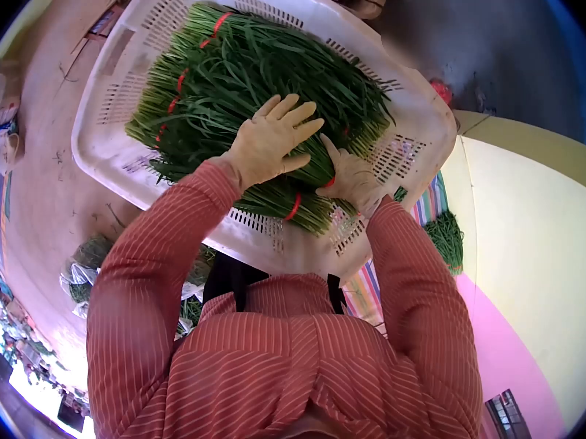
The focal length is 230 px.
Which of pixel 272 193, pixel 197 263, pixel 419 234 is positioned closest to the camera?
pixel 419 234

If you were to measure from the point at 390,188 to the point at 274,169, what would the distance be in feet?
0.878

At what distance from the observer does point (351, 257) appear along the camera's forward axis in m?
0.466

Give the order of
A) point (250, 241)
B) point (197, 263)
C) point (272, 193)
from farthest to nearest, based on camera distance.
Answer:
1. point (197, 263)
2. point (272, 193)
3. point (250, 241)

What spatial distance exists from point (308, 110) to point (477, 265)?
1.476 m

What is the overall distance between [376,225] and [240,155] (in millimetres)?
249

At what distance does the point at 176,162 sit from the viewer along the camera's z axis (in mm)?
421

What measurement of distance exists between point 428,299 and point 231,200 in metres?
0.290

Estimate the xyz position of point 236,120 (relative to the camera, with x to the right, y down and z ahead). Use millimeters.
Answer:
(-103, -181, 375)

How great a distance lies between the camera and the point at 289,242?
54.1 cm

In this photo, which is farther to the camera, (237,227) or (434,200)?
(434,200)

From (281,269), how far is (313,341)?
244 mm

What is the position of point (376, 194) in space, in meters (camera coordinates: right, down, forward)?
(0.145, -0.044, 0.370)

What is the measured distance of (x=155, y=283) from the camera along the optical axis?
0.215 m

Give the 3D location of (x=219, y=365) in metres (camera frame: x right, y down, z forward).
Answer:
(-0.066, 0.130, 0.162)

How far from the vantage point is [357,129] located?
512 mm

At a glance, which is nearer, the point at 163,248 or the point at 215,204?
the point at 163,248

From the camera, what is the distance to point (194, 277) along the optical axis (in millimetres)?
1112

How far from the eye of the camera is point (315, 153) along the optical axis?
418 mm

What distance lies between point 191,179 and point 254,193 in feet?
0.812

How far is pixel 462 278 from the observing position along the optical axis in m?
1.343

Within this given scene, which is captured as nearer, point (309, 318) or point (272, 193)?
point (309, 318)

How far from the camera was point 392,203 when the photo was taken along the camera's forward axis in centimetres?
35.5
